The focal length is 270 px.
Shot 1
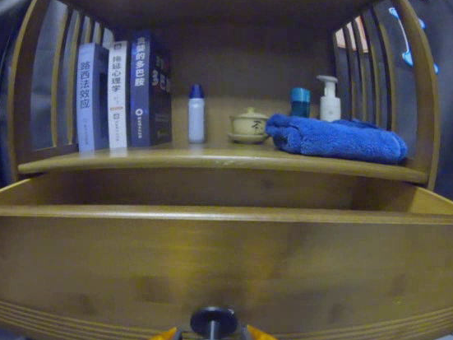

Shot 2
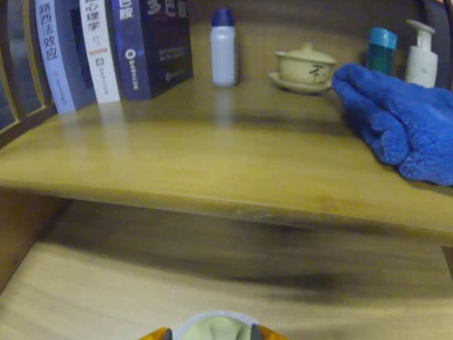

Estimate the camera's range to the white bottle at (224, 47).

about 317 mm

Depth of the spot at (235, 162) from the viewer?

about 168 mm

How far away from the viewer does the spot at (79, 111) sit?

about 302 mm

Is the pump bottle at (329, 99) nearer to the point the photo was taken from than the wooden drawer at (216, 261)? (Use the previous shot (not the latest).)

no

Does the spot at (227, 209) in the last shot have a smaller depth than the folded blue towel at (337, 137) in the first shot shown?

yes

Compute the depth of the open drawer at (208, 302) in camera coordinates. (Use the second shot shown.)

about 195 mm

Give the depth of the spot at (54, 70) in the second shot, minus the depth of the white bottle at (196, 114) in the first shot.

-256 mm

